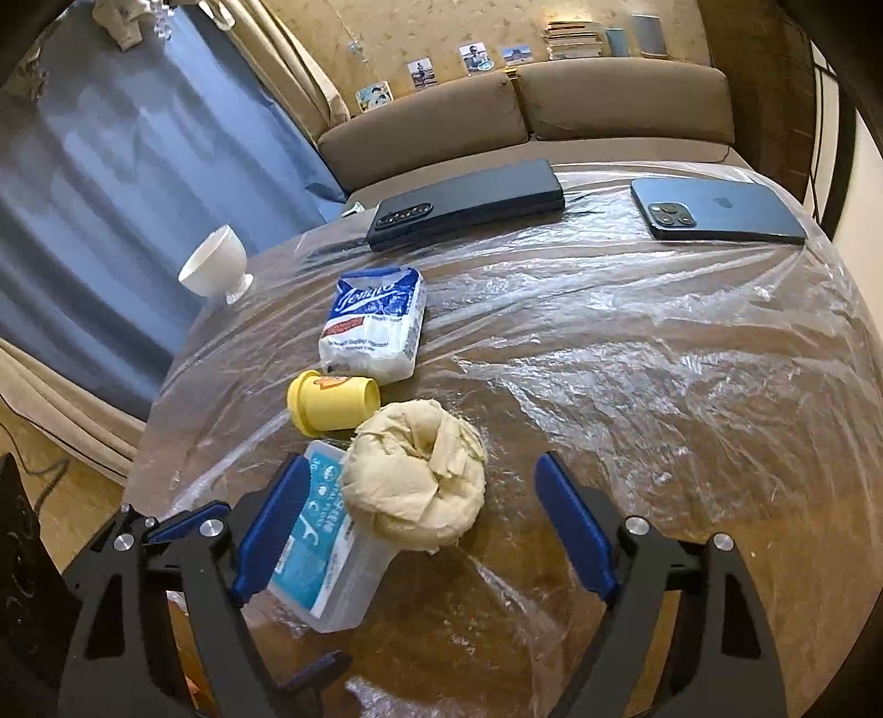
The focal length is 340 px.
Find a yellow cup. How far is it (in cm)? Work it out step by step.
Pixel: (331, 409)
Endpoints: (333, 376), (333, 431)
Apparent size = 431 - 376 = 55 px
True size ≈ 2.7 cm
Distance from the camera = focal length * true size / apparent size = 340 * 2.7 / 55 = 16.7 cm
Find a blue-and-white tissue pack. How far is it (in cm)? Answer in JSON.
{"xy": [376, 326], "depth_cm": 17.3}
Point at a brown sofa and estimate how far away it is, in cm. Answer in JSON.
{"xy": [525, 110], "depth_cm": 100.9}
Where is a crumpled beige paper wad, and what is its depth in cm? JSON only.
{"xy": [415, 477], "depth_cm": 10.5}
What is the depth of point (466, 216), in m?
0.22
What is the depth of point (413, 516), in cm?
9.9
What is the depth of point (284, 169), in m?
1.16
